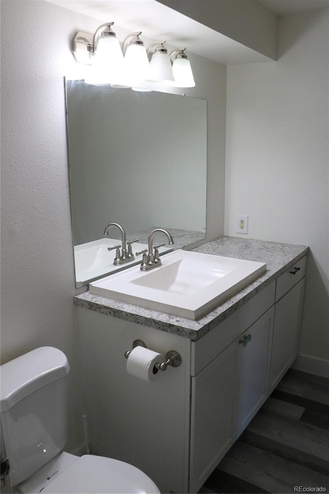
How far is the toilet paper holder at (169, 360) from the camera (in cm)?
145.4
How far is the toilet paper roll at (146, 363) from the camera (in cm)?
143.3
